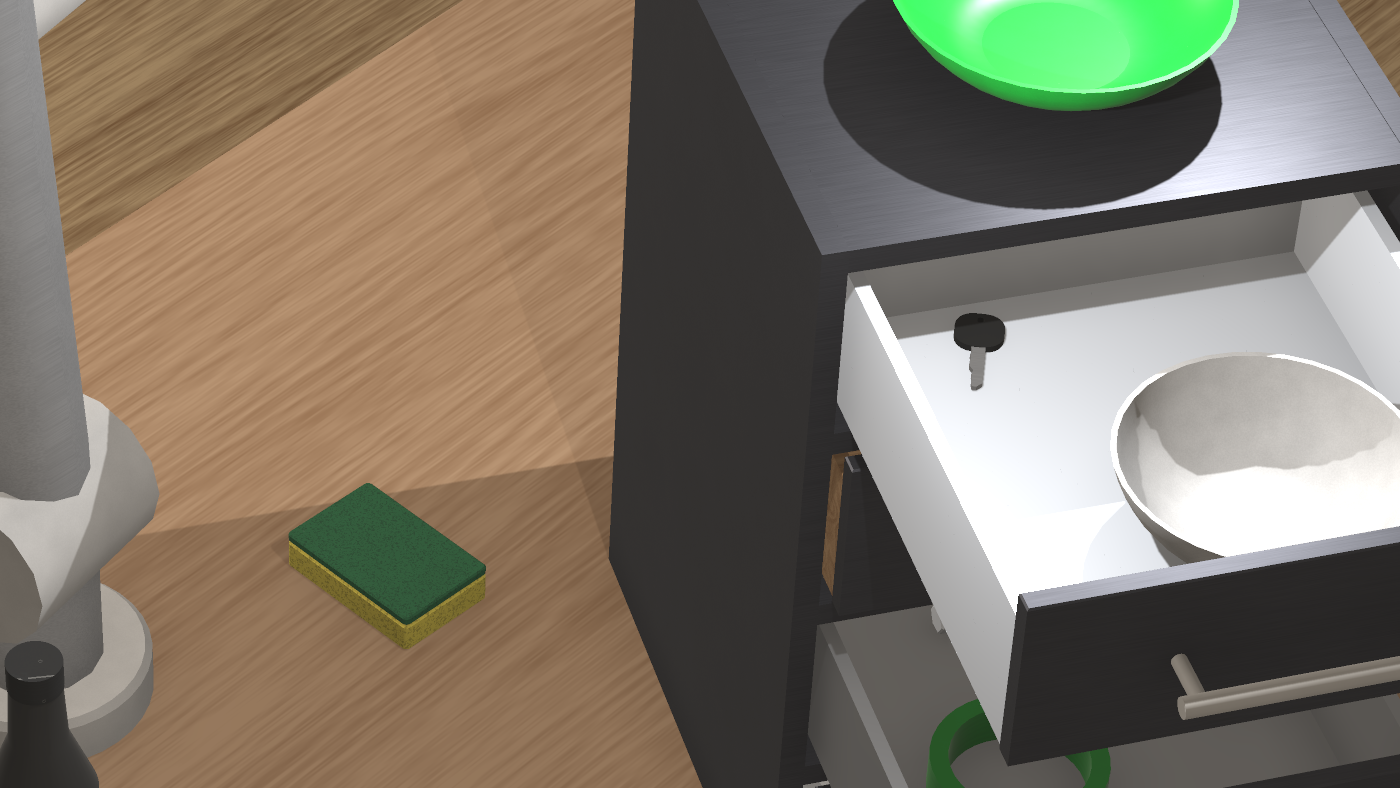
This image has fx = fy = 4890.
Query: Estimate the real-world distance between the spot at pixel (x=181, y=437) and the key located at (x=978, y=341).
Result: 0.7 meters
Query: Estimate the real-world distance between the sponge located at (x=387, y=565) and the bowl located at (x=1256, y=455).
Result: 0.6 meters
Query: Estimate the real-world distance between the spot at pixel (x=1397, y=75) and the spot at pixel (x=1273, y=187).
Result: 2.4 meters
